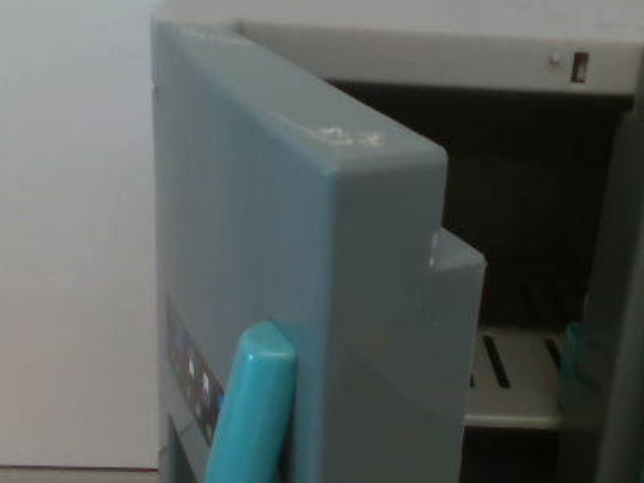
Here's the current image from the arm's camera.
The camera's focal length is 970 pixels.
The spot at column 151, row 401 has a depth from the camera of 60.3 cm.
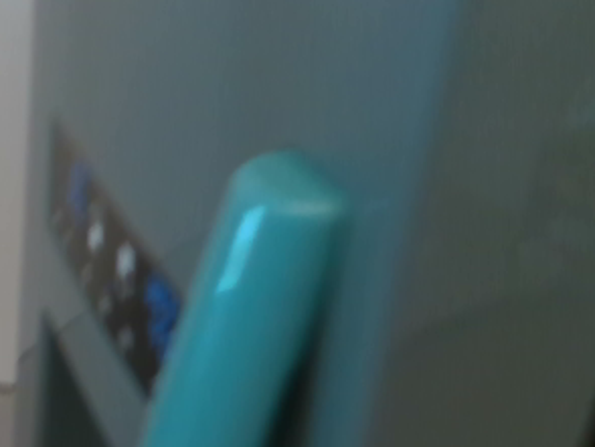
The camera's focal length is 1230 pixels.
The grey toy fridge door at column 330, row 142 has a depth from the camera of 17.6 cm.
